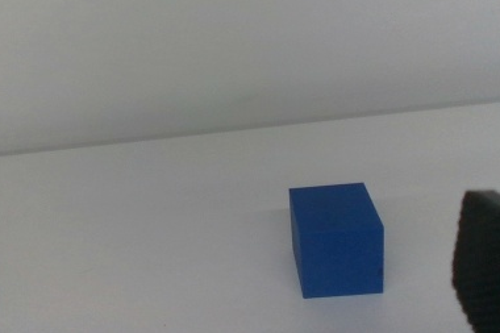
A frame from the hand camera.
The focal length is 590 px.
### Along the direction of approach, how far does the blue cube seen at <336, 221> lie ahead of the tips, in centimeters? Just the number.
20.5

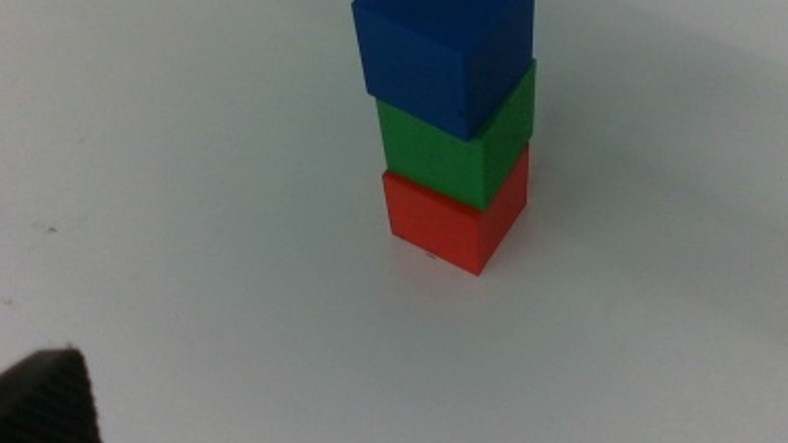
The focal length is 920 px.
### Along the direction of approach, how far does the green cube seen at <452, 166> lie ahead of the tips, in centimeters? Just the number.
26.7

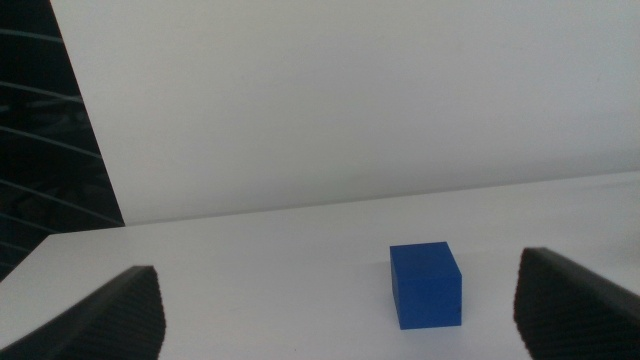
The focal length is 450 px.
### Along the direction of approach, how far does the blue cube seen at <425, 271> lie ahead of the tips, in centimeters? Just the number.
20.5

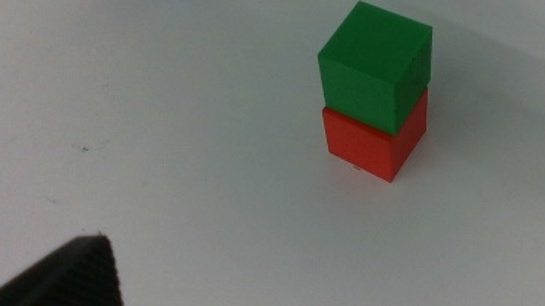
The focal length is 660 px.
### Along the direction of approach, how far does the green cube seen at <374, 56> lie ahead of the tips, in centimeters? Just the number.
26.3

